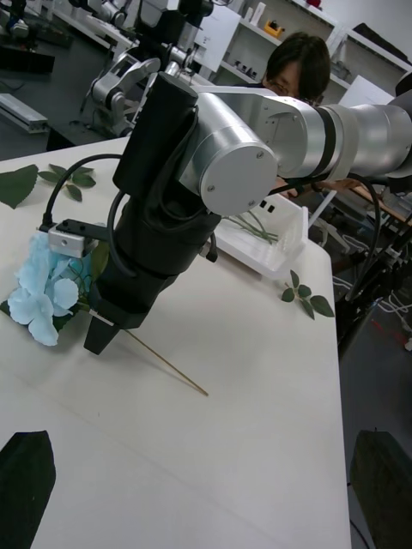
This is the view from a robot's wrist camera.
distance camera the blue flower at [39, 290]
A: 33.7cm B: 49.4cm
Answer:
A
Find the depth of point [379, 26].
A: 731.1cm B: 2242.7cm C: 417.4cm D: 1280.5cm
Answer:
C
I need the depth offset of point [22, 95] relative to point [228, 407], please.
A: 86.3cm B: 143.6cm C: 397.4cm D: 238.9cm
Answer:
D
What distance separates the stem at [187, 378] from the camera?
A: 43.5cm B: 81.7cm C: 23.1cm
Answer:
A
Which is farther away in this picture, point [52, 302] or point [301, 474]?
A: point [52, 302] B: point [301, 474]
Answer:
B
